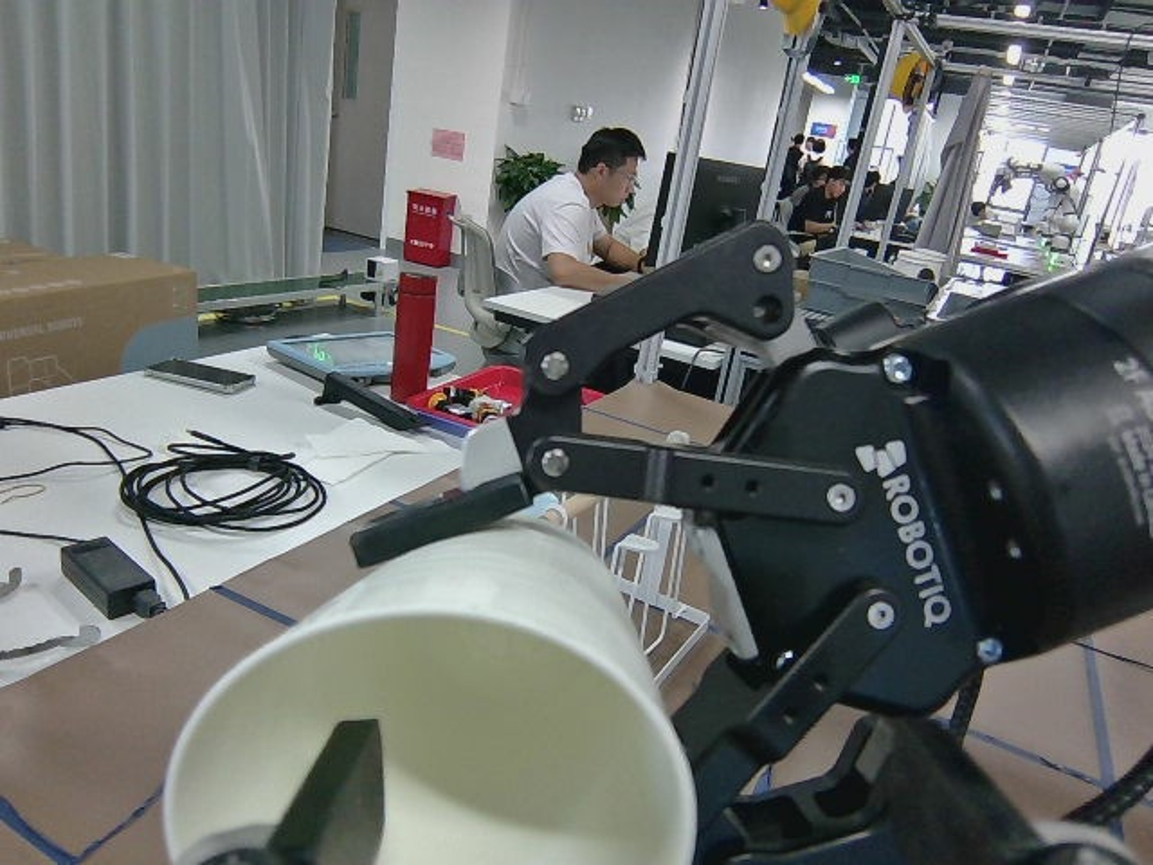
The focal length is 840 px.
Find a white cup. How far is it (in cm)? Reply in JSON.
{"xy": [490, 649], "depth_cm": 17.5}
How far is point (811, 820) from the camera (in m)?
0.182
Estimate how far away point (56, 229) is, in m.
3.358
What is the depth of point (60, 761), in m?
0.521
